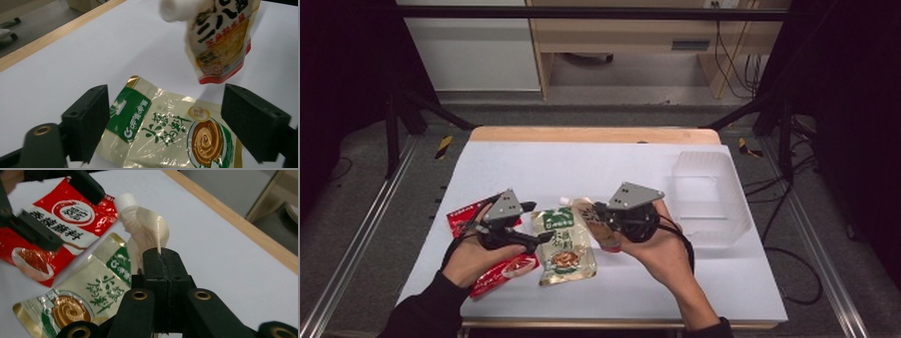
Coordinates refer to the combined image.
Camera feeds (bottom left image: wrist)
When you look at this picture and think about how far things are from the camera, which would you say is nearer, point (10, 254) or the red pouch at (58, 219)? point (10, 254)
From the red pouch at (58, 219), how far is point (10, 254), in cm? 10.2 cm
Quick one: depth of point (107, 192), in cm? 44.0 cm
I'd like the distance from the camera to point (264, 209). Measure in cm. 151.3 cm
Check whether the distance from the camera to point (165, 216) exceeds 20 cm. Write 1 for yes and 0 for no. 1
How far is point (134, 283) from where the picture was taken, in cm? 8.9 cm
